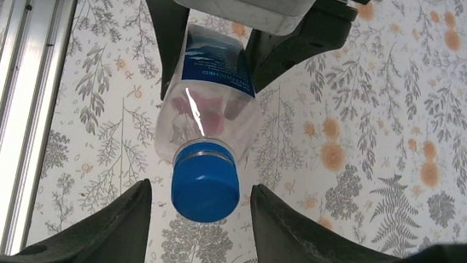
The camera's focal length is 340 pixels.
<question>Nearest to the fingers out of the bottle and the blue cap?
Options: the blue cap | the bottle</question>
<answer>the blue cap</answer>
